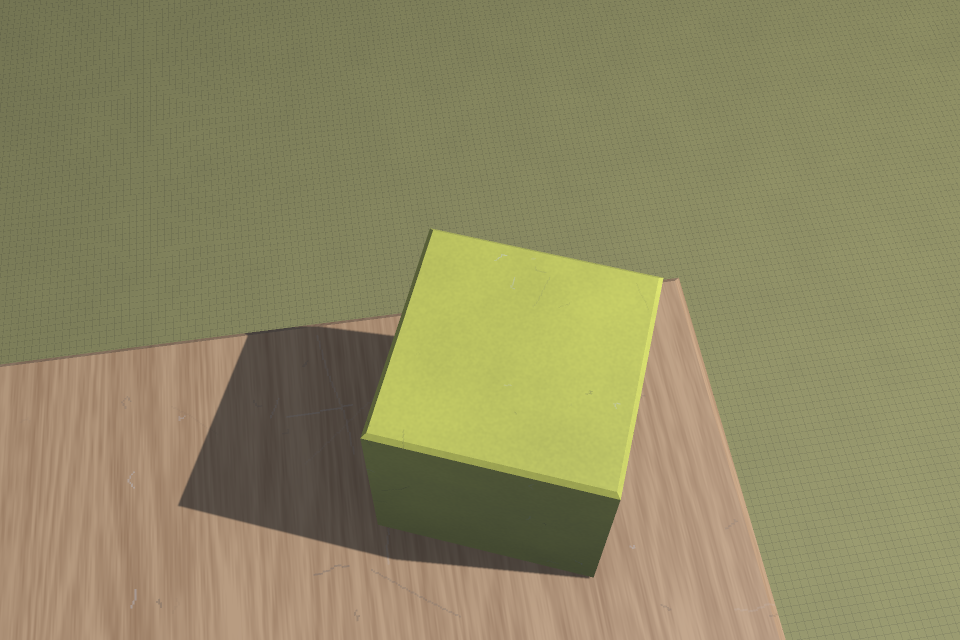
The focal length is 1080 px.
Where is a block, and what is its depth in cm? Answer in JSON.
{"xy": [510, 401], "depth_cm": 21.7}
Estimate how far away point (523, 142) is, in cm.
137.3
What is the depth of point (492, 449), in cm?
21.2
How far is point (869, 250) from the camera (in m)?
1.30
